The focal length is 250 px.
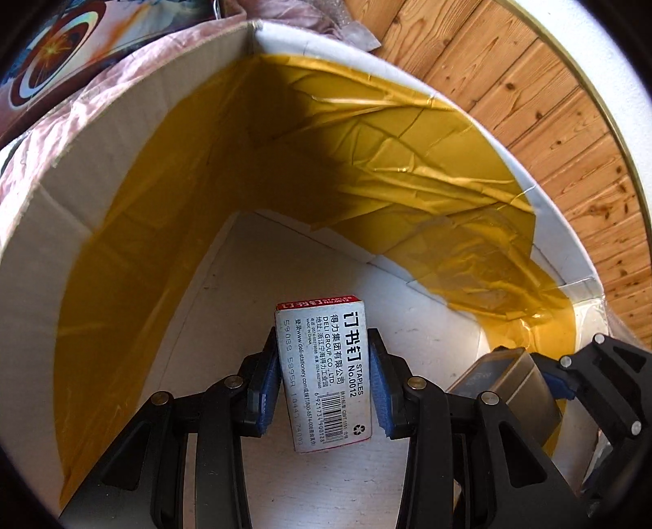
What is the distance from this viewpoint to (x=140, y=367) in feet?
0.285

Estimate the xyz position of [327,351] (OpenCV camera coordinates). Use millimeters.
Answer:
(2, 32, 94)

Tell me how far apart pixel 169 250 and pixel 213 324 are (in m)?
0.059

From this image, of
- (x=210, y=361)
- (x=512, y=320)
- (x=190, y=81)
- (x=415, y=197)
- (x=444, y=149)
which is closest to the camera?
(x=190, y=81)

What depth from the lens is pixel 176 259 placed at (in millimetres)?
93

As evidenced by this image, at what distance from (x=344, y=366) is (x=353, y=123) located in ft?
0.295

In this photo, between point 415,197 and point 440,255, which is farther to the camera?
point 440,255

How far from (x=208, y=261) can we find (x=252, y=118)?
84 millimetres

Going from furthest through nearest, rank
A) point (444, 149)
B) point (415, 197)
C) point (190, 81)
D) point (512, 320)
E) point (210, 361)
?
1. point (512, 320)
2. point (210, 361)
3. point (415, 197)
4. point (444, 149)
5. point (190, 81)

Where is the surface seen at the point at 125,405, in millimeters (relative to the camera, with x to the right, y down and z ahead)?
(-90, 63, 76)

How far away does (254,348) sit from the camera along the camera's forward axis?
0.131 metres

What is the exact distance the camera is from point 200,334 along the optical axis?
0.125 metres

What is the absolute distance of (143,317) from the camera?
0.080 m

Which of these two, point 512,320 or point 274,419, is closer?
point 274,419

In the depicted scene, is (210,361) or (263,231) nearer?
(210,361)

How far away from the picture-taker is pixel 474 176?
7.3cm

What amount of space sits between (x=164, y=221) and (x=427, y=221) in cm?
10.5

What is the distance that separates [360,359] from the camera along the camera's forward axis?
9.7 centimetres

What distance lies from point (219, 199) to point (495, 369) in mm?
151

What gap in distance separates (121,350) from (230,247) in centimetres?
9.0

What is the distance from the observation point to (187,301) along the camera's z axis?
0.409 ft

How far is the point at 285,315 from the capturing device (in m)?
0.092

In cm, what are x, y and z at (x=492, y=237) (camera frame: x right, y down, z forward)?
(7.8, -1.5, 9.6)
